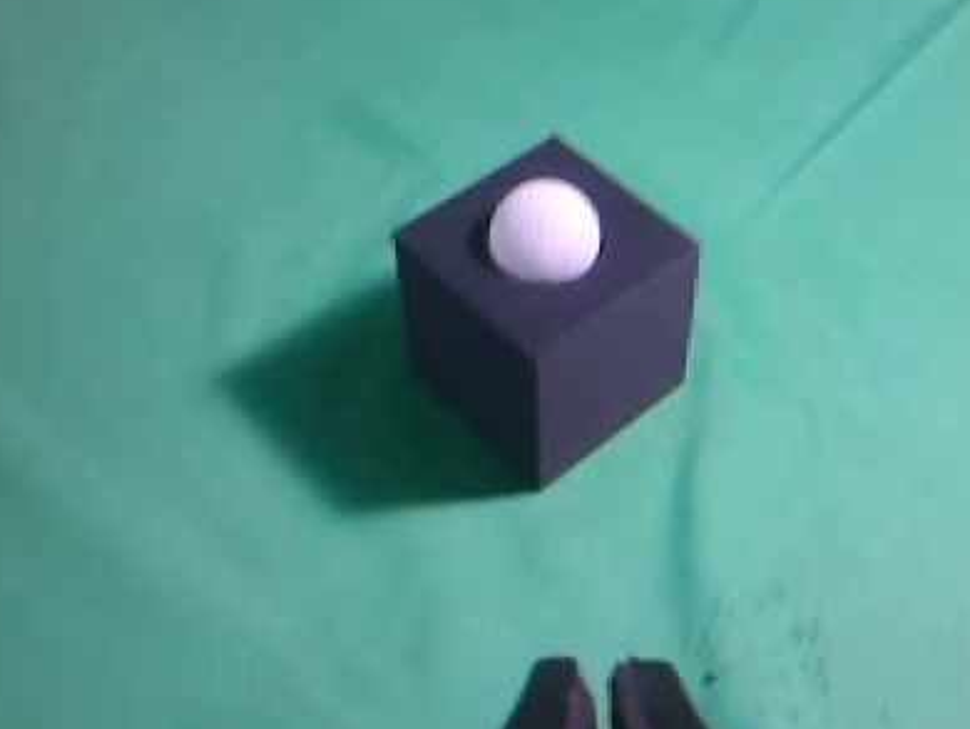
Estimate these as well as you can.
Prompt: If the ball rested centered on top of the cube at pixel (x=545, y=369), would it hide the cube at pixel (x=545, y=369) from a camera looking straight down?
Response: No.

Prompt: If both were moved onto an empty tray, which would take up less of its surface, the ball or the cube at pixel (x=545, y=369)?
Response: The ball.

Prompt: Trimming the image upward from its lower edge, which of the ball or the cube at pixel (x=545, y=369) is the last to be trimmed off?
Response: The ball.

